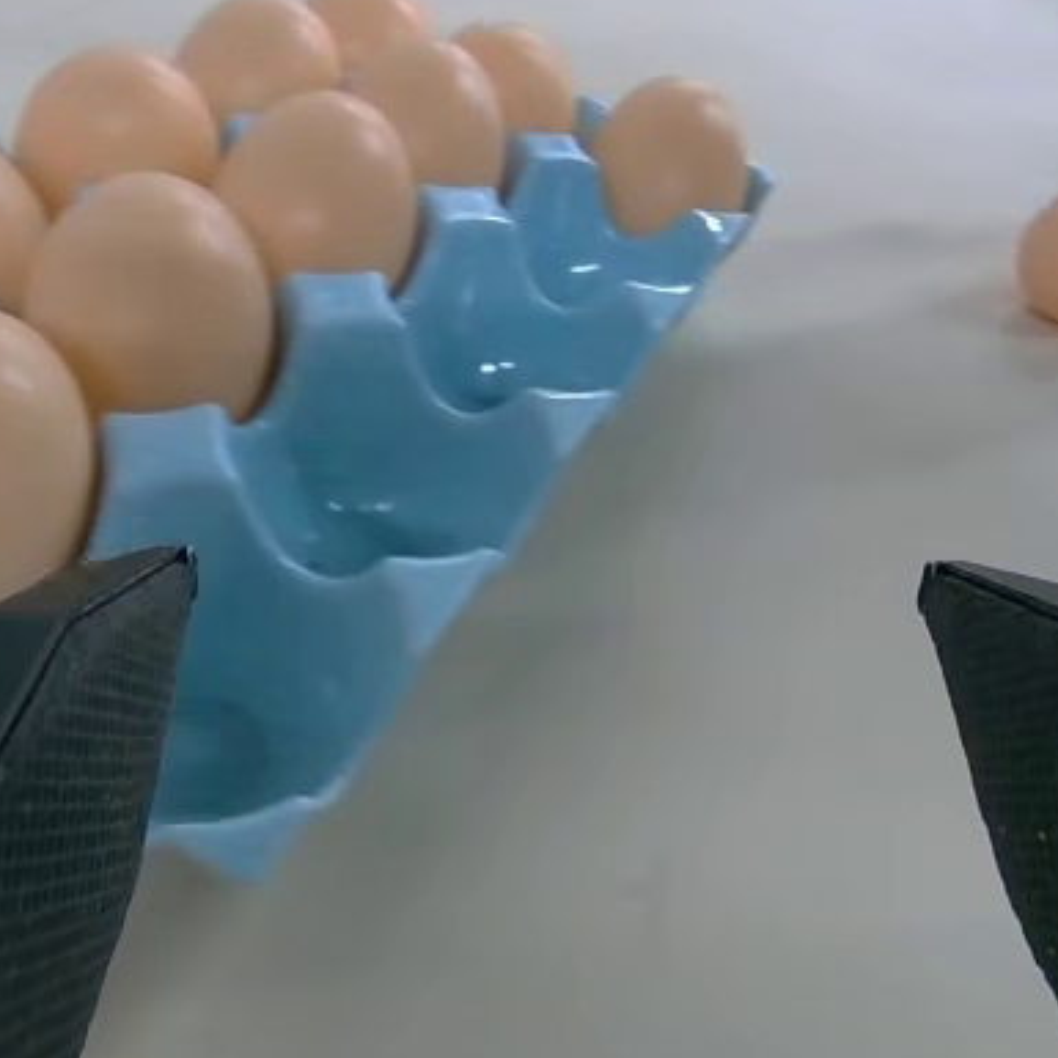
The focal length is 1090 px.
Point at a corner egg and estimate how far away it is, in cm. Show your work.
Pixel: (114, 111)
Edge pixels: (14, 143), (205, 102)
Span in pixels = √((205 − 14)² + (143 − 102)²) = 195 px
Physical span ≈ 3.4 cm
Distance from the camera = focal length × physical span ÷ span in pixels = 1090 × 3.4 ÷ 195 = 19.0 cm
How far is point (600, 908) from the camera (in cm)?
14.0
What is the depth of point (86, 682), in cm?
7.6
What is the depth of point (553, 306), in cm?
20.5
